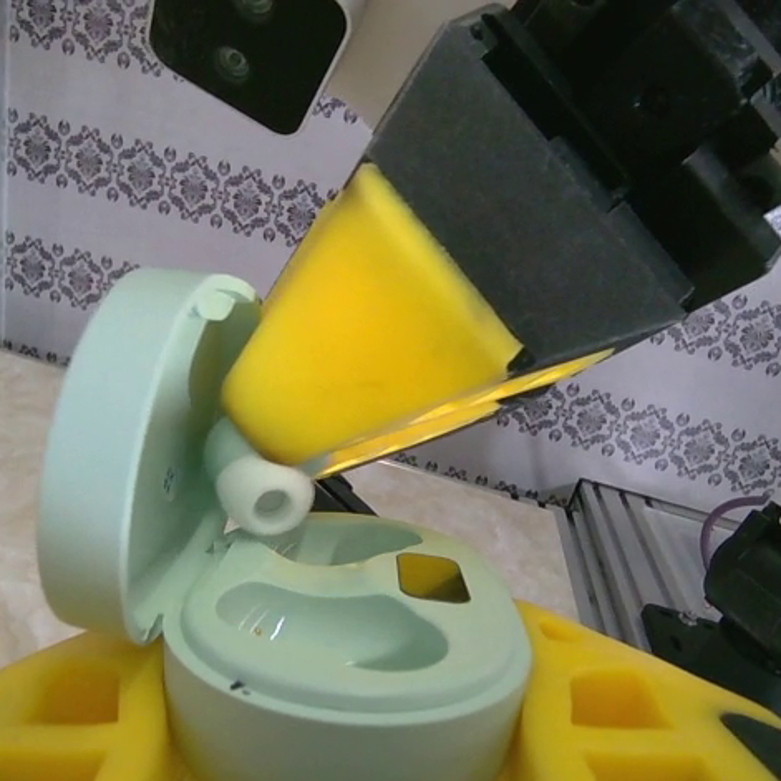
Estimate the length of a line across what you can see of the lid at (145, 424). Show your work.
True size ≈ 3.6 cm
Edges: (112, 633), (170, 271)
Size in pixels = √((170 - 112)² + (633 - 271)²) = 367 px
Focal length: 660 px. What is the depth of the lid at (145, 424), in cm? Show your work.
Depth = focal length × true size / size in pixels = 660 × 3.6 / 367 = 6.5 cm
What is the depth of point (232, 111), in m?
0.651
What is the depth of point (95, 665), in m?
0.068
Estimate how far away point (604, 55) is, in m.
0.109
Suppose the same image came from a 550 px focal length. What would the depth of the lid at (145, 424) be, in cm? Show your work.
Depth = focal length × true size / size in pixels = 550 × 3.6 / 367 = 5.4 cm
